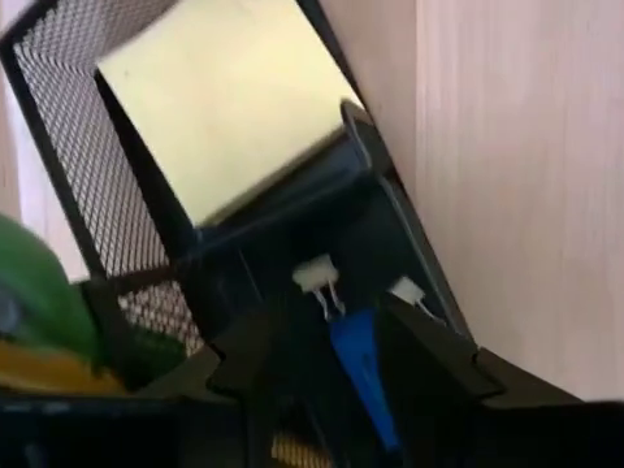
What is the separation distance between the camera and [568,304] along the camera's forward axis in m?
0.142

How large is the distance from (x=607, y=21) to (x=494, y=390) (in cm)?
13.1

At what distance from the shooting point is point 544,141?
0.140 m

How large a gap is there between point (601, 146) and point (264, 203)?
11.3cm

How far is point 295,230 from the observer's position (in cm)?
16.5

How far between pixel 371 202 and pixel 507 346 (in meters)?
0.069

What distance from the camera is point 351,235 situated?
0.159m

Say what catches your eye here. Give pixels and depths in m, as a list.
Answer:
- small blue block [352,358]: 0.158 m

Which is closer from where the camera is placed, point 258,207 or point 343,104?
point 343,104

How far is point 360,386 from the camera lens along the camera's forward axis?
0.517 feet

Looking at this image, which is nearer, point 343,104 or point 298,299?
point 343,104

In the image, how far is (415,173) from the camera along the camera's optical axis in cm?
15.4

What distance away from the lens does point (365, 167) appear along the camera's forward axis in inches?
5.41

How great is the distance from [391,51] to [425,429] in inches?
5.00

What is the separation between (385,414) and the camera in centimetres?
15.5

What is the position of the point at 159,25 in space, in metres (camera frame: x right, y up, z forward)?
(-0.059, 0.080, 0.158)

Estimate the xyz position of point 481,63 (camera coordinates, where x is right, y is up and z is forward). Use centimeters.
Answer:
(5.7, 5.7, 14.4)
